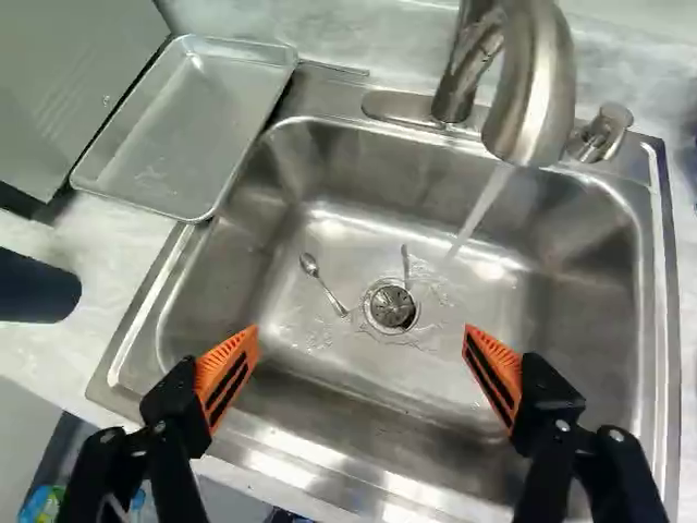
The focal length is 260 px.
How far is the tray near column 185, row 137 to pixel column 511, row 43, in centimetres? No need to be exact. Number only.
=> 44
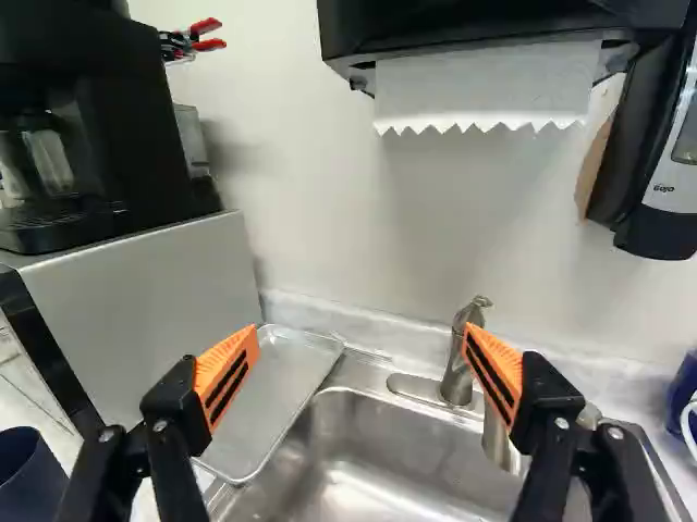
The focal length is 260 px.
How far is the metal tray near column 279, row 382 to pixel column 362, row 427, in centimetres? No need to be exact. Number only.
=> 19
